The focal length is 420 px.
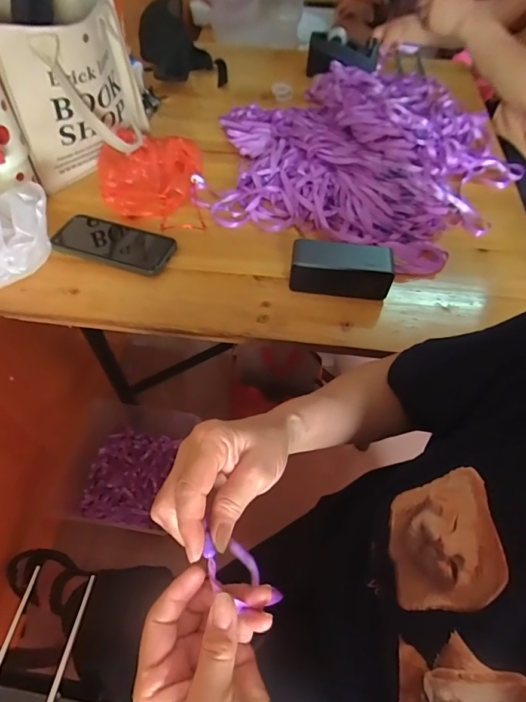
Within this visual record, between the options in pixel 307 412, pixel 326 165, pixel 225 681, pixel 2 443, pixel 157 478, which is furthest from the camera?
pixel 157 478

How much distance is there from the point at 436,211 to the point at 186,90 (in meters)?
0.619

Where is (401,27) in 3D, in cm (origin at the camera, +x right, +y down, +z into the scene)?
(33.9, -78.7, 101.9)

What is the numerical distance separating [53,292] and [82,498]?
738 millimetres

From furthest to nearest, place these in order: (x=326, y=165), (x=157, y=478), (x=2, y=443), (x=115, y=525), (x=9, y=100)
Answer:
1. (x=157, y=478)
2. (x=115, y=525)
3. (x=2, y=443)
4. (x=326, y=165)
5. (x=9, y=100)

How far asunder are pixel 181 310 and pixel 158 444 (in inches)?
28.78

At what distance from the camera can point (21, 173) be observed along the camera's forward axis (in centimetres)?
58.9

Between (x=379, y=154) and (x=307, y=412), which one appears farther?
(x=379, y=154)

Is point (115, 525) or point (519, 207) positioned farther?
point (115, 525)

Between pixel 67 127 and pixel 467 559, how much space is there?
721 millimetres

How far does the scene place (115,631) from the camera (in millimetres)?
668

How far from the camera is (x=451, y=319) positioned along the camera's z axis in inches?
21.78

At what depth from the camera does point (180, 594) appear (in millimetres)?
272

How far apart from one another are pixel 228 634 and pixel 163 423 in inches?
36.98

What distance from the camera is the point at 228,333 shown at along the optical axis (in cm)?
53.3

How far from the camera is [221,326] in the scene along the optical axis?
53.7cm

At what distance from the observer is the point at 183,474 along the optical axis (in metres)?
0.289

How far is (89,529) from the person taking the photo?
0.940 meters

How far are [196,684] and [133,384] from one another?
3.211 feet

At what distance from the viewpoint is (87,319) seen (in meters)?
0.535

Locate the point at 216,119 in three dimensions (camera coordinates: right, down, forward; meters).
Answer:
(-0.094, -0.464, 0.837)

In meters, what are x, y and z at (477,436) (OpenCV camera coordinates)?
(0.248, 0.099, 0.484)

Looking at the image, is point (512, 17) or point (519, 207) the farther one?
point (512, 17)
